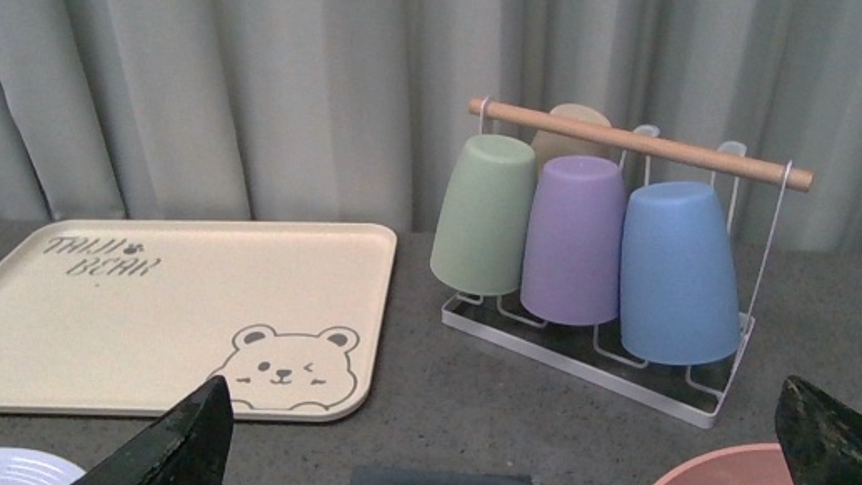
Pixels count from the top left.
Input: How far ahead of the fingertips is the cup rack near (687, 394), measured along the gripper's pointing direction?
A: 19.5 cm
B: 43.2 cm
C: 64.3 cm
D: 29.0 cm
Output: D
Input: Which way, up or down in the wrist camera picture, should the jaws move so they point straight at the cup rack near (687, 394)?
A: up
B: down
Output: B
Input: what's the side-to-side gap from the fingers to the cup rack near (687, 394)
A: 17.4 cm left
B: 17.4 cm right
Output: B
